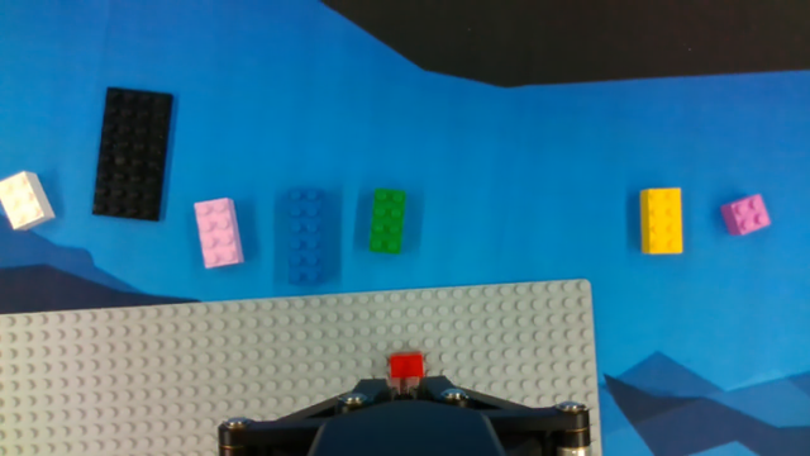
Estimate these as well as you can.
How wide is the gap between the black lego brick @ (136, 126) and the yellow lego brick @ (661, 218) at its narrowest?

0.237 m

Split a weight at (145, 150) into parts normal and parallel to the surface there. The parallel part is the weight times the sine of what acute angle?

1 degree

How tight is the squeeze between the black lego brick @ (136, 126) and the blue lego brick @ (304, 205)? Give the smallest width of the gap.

0.061 m

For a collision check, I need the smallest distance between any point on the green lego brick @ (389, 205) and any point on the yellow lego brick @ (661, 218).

0.118 m

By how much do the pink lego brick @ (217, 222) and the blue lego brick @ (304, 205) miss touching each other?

0.021 m

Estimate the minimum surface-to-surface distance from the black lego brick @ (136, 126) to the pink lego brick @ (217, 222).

0.020 m

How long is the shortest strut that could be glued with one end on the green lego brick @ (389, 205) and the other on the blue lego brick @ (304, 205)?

0.025 m

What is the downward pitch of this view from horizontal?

88 degrees

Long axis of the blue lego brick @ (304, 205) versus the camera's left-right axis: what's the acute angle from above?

90 degrees

